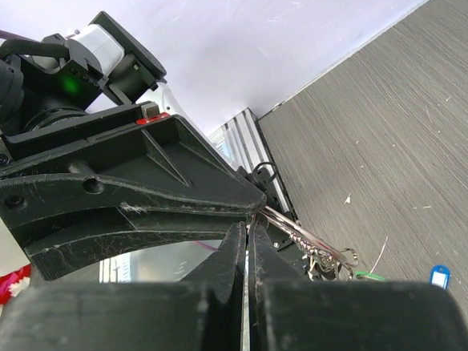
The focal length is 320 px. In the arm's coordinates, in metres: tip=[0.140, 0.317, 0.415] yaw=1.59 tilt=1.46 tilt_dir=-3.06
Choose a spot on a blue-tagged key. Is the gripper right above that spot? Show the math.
Blue-tagged key: pixel (441, 274)
Going straight down, the gripper lands at: (398, 334)
Error right in the picture: about 0.074 m
Error up in the picture: about 0.071 m
Picture right, in the arm's axes = (cos(yaw), sin(yaw)) = (cos(1.59), sin(1.59)) = (-0.019, 1.000)
Picture up, in the arm's axes = (-sin(yaw), cos(yaw)) = (-1.000, -0.019)
Move = error right * picture right + error up * picture up = 0.074 * (-0.019, 1.000) + 0.071 * (-1.000, -0.019) = (-0.072, 0.073) m
New position = tip + move = (0.140, 0.317) + (-0.072, 0.073) = (0.068, 0.390) m
Length of the move = sqrt((-0.072)^2 + 0.073^2) = 0.103 m
Lined up (within 0.02 m)? 0.103 >= 0.02, so no
